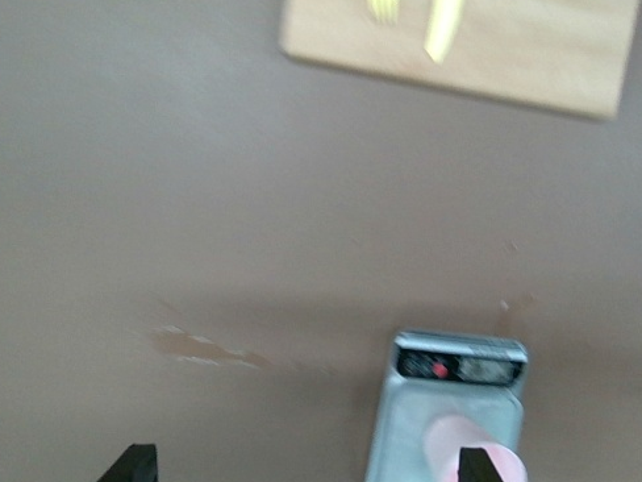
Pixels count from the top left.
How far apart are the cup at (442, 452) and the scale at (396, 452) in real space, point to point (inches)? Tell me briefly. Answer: Taking depth into account, the cup at (442, 452) and the scale at (396, 452) are 2.6 in apart.
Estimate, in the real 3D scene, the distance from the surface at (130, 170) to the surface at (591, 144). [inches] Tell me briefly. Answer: The estimated distance from the surface at (591, 144) to the surface at (130, 170) is 17.8 in.
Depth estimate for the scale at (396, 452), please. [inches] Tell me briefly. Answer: In this image, the depth of the scale at (396, 452) is roughly 19.8 in.
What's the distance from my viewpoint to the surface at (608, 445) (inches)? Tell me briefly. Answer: The depth of the surface at (608, 445) is 22.1 in.
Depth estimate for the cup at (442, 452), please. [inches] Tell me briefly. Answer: The depth of the cup at (442, 452) is 17.8 in.
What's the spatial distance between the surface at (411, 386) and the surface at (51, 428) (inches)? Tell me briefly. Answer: The straight-line distance between the surface at (411, 386) and the surface at (51, 428) is 13.9 in.
